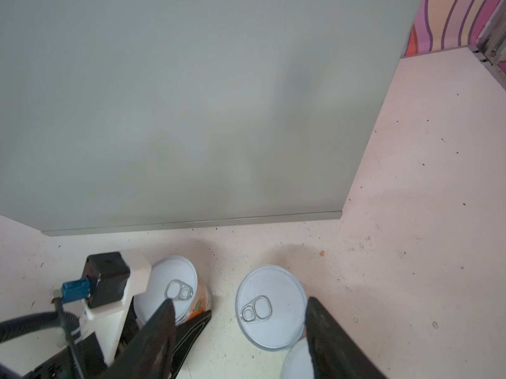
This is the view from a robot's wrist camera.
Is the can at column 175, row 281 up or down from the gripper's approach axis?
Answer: down
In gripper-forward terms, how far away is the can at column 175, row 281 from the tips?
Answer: 0.119 m
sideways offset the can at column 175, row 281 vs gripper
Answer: left 0.070 m
